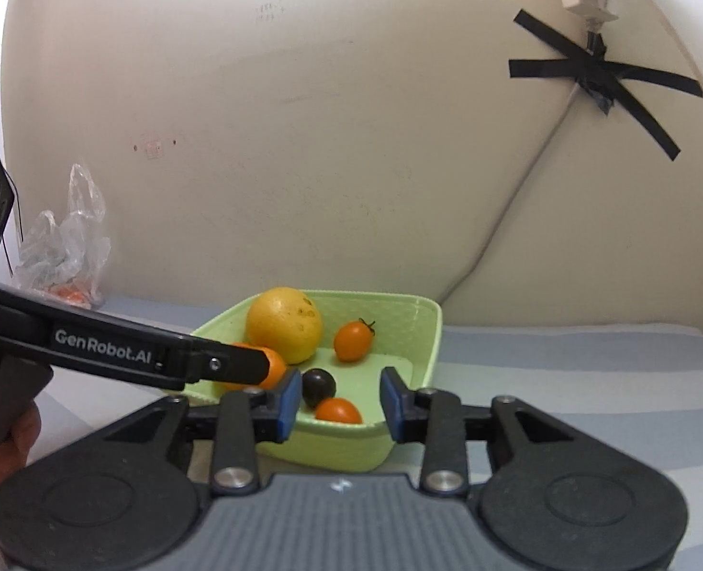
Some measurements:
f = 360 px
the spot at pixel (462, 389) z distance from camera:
250mm
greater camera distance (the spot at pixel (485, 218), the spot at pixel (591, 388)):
The spot at pixel (485, 218)
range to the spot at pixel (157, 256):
449mm
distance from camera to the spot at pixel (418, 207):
333mm
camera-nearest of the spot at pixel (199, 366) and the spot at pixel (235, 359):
The spot at pixel (199, 366)
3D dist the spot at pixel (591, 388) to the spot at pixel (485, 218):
182mm
